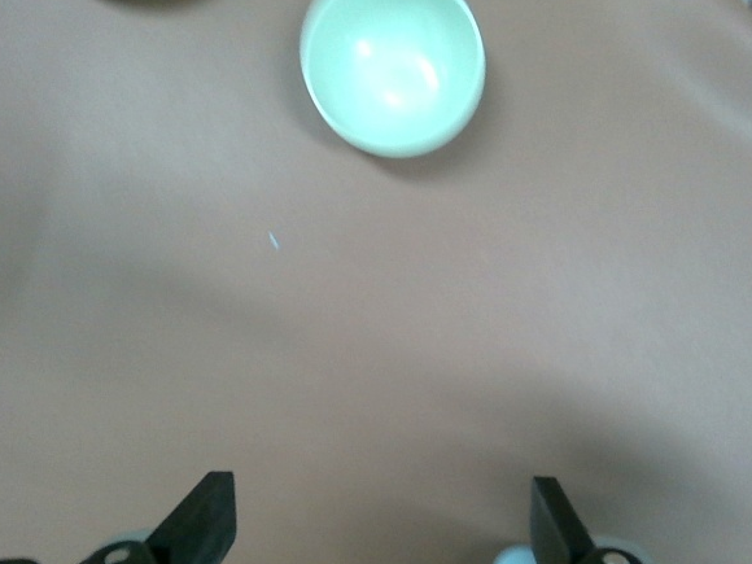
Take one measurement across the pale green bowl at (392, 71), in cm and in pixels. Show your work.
Actual size ≈ 13.6 cm
Opposite edges: (302, 77), (485, 77)
Size in the image = 485 - 302 = 183 px
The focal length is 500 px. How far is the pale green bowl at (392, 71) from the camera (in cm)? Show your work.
Depth = focal length · actual size / size in the image = 500 · 13.6 / 183 = 37.2 cm
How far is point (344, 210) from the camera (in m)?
0.434
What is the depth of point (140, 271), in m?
0.433
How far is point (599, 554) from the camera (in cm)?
10.8
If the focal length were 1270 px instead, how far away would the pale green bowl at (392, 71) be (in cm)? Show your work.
Depth = focal length · actual size / size in the image = 1270 · 13.6 / 183 = 94.4 cm
